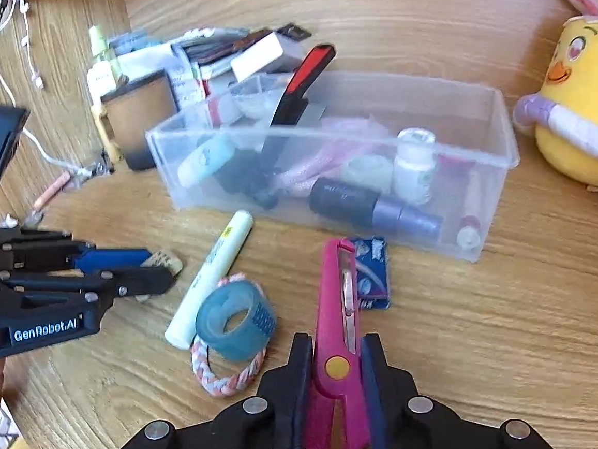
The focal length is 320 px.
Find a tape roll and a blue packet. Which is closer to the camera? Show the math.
Tape roll: at (251, 334), depth ≈ 14.5 cm
Blue packet: at (371, 250), depth ≈ 19.2 cm
Compare the depths: 14.5 < 19.2
Closer to the camera: tape roll
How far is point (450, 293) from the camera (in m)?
0.17
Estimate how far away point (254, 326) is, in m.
0.15
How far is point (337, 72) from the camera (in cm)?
27.5
